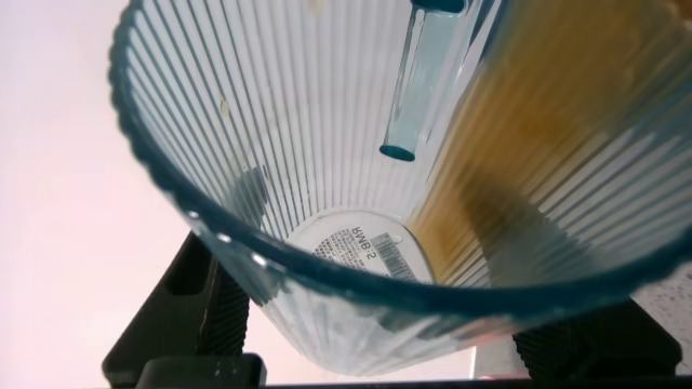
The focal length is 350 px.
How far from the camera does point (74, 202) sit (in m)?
0.374

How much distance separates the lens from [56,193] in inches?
14.72

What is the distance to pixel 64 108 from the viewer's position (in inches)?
14.80

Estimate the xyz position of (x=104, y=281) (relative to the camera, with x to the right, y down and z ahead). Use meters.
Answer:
(-0.253, 0.095, 0.373)

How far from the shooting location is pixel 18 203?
37.2cm

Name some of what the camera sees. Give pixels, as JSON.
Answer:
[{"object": "cup wall", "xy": [542, 141]}]

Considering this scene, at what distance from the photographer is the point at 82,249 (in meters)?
0.373

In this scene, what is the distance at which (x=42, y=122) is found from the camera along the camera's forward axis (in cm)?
37.5

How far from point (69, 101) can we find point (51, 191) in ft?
0.330

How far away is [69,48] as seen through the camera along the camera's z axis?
376mm

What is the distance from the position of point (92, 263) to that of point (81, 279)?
21mm

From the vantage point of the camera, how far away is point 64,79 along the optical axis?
37.6 cm

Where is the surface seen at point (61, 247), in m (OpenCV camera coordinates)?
(-0.300, 0.059, 0.372)

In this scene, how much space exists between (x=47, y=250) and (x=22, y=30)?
0.239 metres
